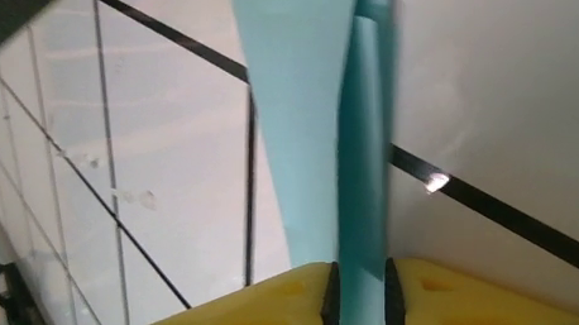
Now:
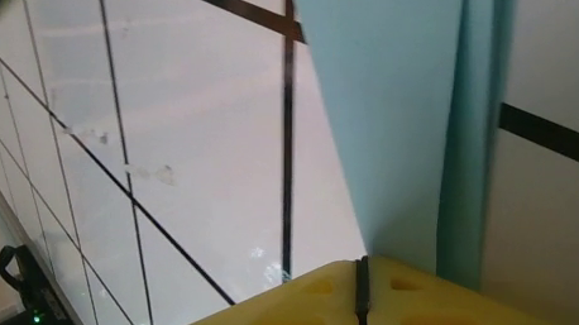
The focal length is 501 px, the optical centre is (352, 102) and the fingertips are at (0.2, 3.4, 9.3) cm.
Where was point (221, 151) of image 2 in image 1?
[196, 179]
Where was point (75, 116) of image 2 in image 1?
[69, 141]
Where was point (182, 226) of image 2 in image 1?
[160, 249]
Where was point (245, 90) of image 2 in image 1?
[217, 125]
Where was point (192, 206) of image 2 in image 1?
[169, 229]
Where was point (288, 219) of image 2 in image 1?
[250, 242]
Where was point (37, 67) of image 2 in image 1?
[37, 92]
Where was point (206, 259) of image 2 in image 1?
[180, 279]
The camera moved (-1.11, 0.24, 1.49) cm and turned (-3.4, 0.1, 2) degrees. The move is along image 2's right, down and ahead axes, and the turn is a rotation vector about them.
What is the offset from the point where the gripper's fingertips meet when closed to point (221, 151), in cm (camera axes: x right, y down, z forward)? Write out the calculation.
Same point in image 1: (196, 179)
Lens distortion: small
Corrected for the turn = (196, 179) rotated by (3.4, -0.1, -2) degrees = (198, 154)
Parallax in x = 198 - 221 = -23 px
Pixels from centre = 198 - 352 = -154 px
Depth = (focal length * move right - pixels from centre * move ahead) / parallax = (501 * (-1.11) - (-154) * 1.49) / (-23) = (-556.11 - (-229.46)) / (-23) = -326.65 / (-23) = 14.2 cm
Right of the camera = (x - centre x) * depth / focal length = (221 - 352) * 14.2 / 501 = -3.7 cm
Down from the camera = (y - centre y) * depth / focal length = (151 - 102) * 14.2 / 501 = 1.4 cm
Offset = (right, down, depth) - fingertips = (-3.7, 1.4, 14.2) - (0.2, 3.4, 9.3) = (-3.9, -2.0, 4.9) cm
Between the fingers? no
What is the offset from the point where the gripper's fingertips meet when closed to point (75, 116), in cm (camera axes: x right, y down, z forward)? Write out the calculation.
Same point in image 1: (69, 141)
Lens distortion: small
Corrected for the turn = (69, 141) rotated by (3.4, -0.1, -2) degrees = (70, 121)
Parallax in x = 70 - 75 = -5 px, too small to triangulate
Depth by eye ≈ 23.3 cm
Right of the camera = (x - centre x) * depth / focal length = (75 - 352) * 23.3 / 501 = -12.9 cm
Down from the camera = (y - centre y) * depth / focal length = (116 - 102) * 23.3 / 501 = 0.7 cm
Offset = (right, down, depth) - fingertips = (-12.9, 0.7, 23.3) - (0.2, 3.4, 9.3) = (-13.1, -2.7, 14.0) cm
Between the fingers? no
